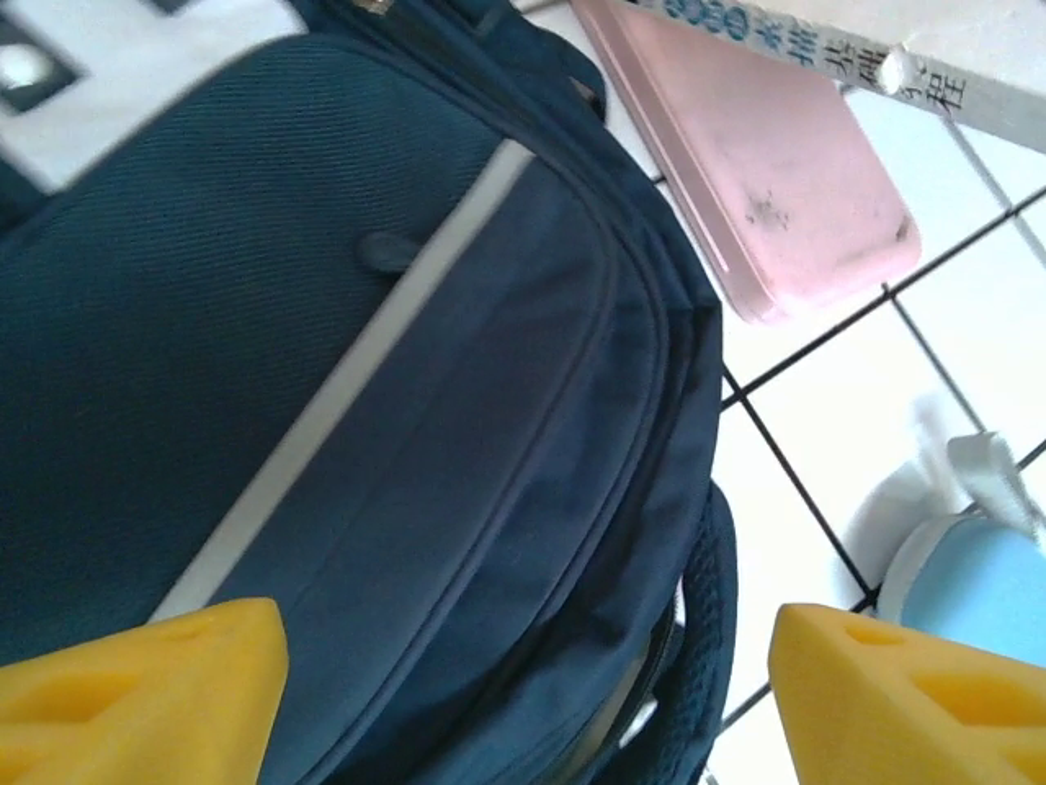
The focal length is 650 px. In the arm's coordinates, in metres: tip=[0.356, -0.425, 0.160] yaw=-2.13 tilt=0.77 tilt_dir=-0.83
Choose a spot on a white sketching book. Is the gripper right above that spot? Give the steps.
White sketching book: pixel (965, 61)
Spot straight below the gripper: (445, 607)
Gap right in the picture ≈ 0.094 m
Gap up in the picture ≈ 0.113 m
Picture right, in the arm's axes = (cos(yaw), sin(yaw)) = (cos(-2.13), sin(-2.13)) = (-0.531, -0.848)
Picture up, in the arm's axes = (-sin(yaw), cos(yaw)) = (0.848, -0.531)
Move = gap right * picture right + gap up * picture up = 0.094 * (-0.531, -0.848) + 0.113 * (0.848, -0.531) = (0.046, -0.140) m
New position = tip + move = (0.356, -0.425) + (0.046, -0.140) = (0.402, -0.565) m
Length of the move = sqrt(0.046^2 + (-0.140)^2) = 0.147 m
Lined up (within 0.02 m)? 0.147 >= 0.02, so no
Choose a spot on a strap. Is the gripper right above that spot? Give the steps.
Strap: pixel (983, 458)
Spot straight below the gripper: (445, 607)
Gap right in the picture ≈ 0.222 m
Gap up in the picture ≈ 0.054 m
Picture right, in the arm's axes = (cos(yaw), sin(yaw)) = (cos(-2.13), sin(-2.13)) = (-0.531, -0.848)
Picture up, in the arm's axes = (-sin(yaw), cos(yaw)) = (0.848, -0.531)
Move = gap right * picture right + gap up * picture up = 0.222 * (-0.531, -0.848) + 0.054 * (0.848, -0.531) = (-0.072, -0.217) m
New position = tip + move = (0.356, -0.425) + (-0.072, -0.217) = (0.284, -0.642) m
Length of the move = sqrt((-0.072)^2 + (-0.217)^2) = 0.229 m
Lined up (within 0.02 m)? 0.229 >= 0.02, so no
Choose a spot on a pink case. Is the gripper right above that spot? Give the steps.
Pink case: pixel (793, 208)
Spot straight below the gripper: (445, 607)
Gap right in the picture ≈ 0.142 m
Gap up in the picture ≈ 0.155 m
Picture right, in the arm's axes = (cos(yaw), sin(yaw)) = (cos(-2.13), sin(-2.13)) = (-0.531, -0.848)
Picture up, in the arm's axes = (-sin(yaw), cos(yaw)) = (0.848, -0.531)
Move = gap right * picture right + gap up * picture up = 0.142 * (-0.531, -0.848) + 0.155 * (0.848, -0.531) = (0.056, -0.203) m
New position = tip + move = (0.356, -0.425) + (0.056, -0.203) = (0.412, -0.628) m
Length of the move = sqrt(0.056^2 + (-0.203)^2) = 0.211 m
Lined up (within 0.02 m)? 0.211 >= 0.02, so no
